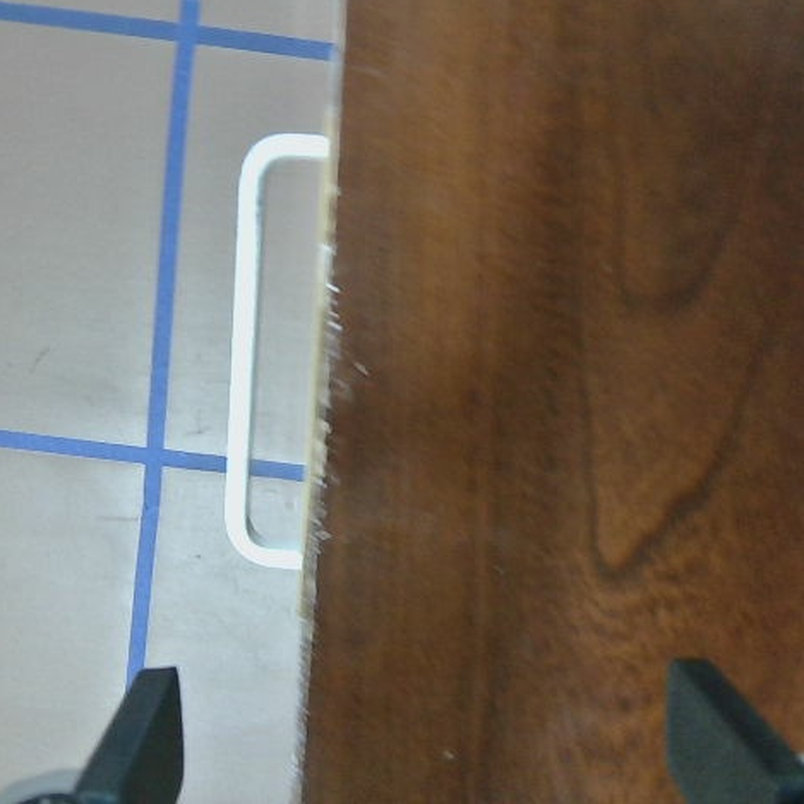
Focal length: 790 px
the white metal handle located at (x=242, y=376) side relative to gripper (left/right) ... left
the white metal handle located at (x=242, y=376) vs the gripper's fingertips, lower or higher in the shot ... higher
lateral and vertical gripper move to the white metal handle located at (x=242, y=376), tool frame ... 3.2 inches to the left, 1.3 inches up
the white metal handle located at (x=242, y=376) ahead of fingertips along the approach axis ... 12.3 inches
